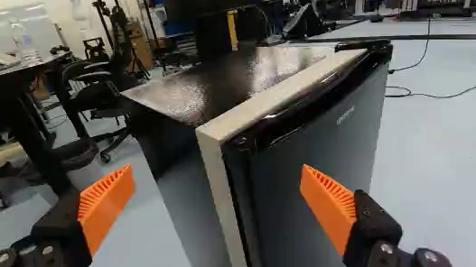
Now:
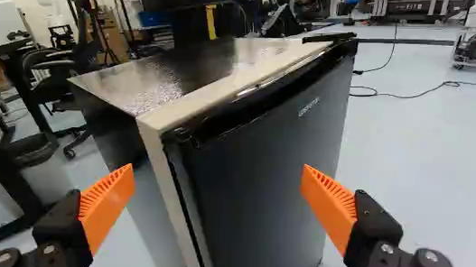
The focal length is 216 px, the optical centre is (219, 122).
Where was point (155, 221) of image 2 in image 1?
[199, 221]
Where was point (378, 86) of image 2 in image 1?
[413, 85]
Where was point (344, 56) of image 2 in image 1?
[379, 63]
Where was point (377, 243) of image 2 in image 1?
on the gripper
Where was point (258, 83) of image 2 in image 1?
[298, 96]
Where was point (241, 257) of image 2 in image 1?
[284, 256]
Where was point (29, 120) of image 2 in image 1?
[68, 126]
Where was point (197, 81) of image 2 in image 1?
[240, 94]
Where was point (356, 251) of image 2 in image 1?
on the gripper
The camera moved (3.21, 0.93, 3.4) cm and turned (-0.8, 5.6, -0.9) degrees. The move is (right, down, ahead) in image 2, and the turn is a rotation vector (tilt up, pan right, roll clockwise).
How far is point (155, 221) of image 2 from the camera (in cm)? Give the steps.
Same point in image 1: (199, 221)
Lens distortion: small
Corrected for the turn = (199, 221) rotated by (0.8, -5.6, 0.9) degrees = (176, 218)
Shift in x = 176 - 155 = 21 px
Pixels from centre = 176 - 219 = -43 px
Depth = (focal length * move right - pixels from centre * move ahead) / shift = (216 * 3.21 - (-43) * 3.4) / 21 = (693.36 - (-146.2)) / 21 = 839.56 / 21 = 40.0 cm
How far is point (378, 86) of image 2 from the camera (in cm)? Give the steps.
Same point in image 1: (413, 85)
Lens distortion: small
Corrected for the turn = (413, 85) rotated by (0.8, -5.6, 0.9) degrees = (379, 88)
Shift in y = 88 - 86 = 2 px, too small to triangulate
Depth by eye ≈ 211.4 cm
